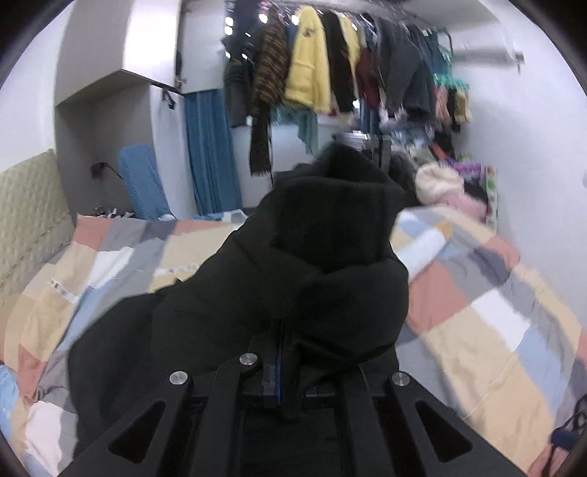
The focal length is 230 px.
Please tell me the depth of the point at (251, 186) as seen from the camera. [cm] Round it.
212 cm
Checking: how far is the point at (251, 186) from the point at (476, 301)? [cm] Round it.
206 cm
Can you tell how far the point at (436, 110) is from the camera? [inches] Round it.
45 in
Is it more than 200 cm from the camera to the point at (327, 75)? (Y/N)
N
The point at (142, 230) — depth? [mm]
747 mm
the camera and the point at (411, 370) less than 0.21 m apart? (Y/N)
N
